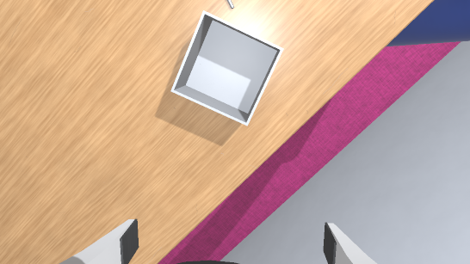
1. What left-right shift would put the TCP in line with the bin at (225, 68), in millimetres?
It's 25 mm left.
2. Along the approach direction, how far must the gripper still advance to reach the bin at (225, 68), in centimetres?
25.7 cm or so.
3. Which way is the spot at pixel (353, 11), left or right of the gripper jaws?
Confirmed: right.
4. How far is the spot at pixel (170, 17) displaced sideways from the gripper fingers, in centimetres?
9.2 cm left, more or less.
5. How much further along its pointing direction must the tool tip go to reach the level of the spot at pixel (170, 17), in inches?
Close to 10.2 in.
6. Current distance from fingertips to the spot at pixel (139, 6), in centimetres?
Distance is 32.8 cm.
